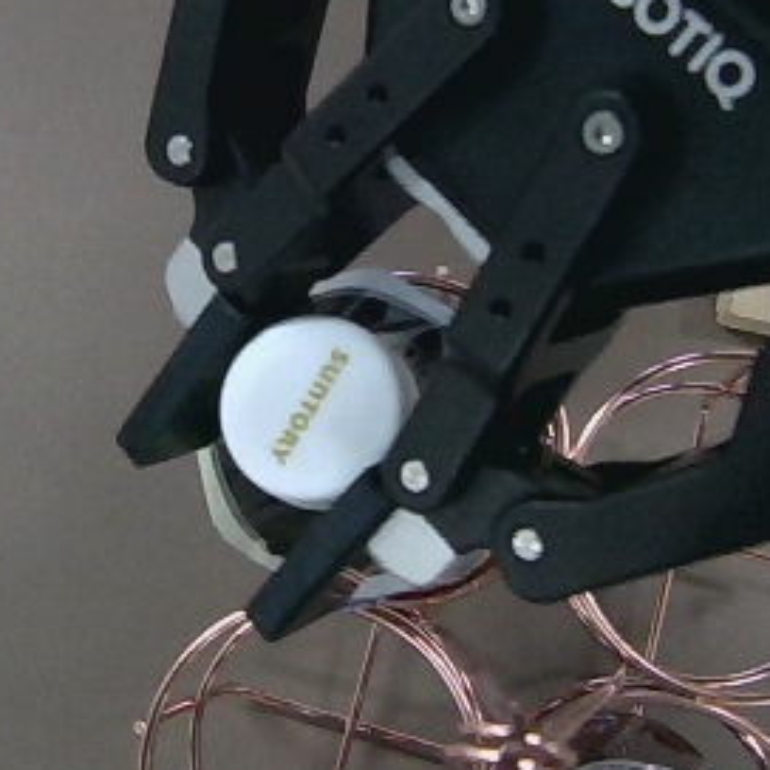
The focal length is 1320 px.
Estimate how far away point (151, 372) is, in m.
0.486
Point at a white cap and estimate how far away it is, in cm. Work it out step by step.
Pixel: (309, 409)
Edges: (266, 495), (353, 322)
Size in pixels = √((353 - 266)² + (495 - 322)²) = 194 px
Real size ≈ 3.1 cm
Depth = focal length · real size / size in pixels = 1320 · 3.1 / 194 = 21.1 cm
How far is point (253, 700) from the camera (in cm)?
44.9
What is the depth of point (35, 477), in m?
0.475
